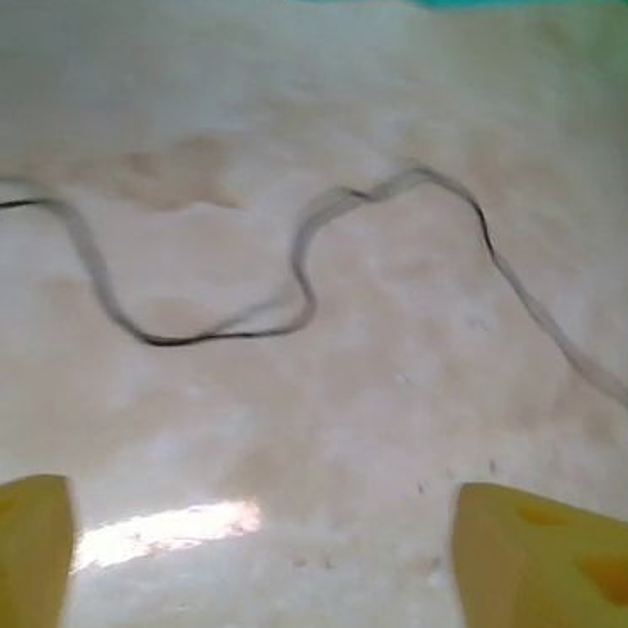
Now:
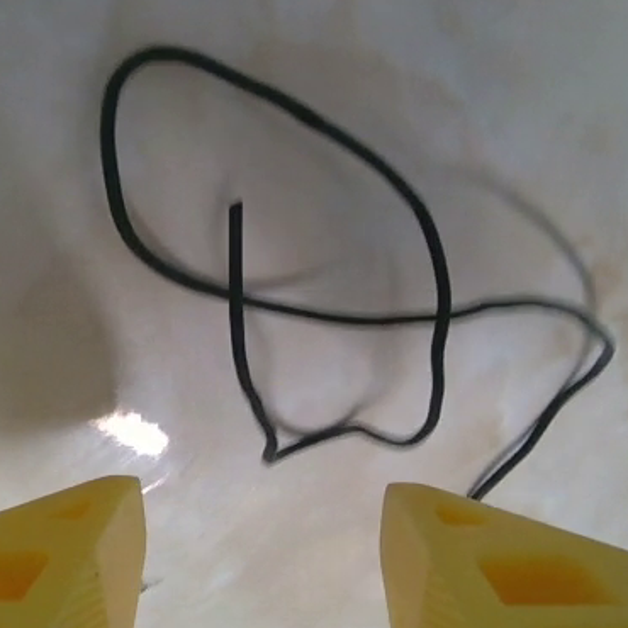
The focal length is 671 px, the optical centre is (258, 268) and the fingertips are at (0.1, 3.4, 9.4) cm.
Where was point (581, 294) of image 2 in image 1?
[21, 191]
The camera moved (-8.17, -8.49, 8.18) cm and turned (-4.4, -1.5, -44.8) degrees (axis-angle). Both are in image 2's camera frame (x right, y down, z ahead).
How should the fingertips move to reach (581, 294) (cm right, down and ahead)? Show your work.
Same point in image 1: (21, 191)
Lens distortion: small
Corrected for the turn = (21, 191) rotated by (4.4, 1.5, 44.8) degrees = (178, 3)
Parallax in x = 178 - 581 = -403 px
Pixels from centre = 178 - 258 = -80 px
Depth = (focal length · move right - pixels from centre · move ahead) / parallax = (671 · (-8.17) - (-80) · 8.18) / (-403) = (-5482.07 - (-654.4)) / (-403) = -4827.67 / (-403) = 12.0 cm
Right of the camera = (x - centre x) · depth / focal length = (581 - 258) · 12.0 / 671 = 5.8 cm
Down from the camera = (y - centre y) · depth / focal length = (294 - 268) · 12.0 / 671 = 0.5 cm
From the fingertips = (right, down, depth) - fingertips = (5.8, 0.5, 12.0) - (0.1, 3.4, 9.4) = (5.7, -2.9, 2.6) cm
Is that point where the fingertips would close? no
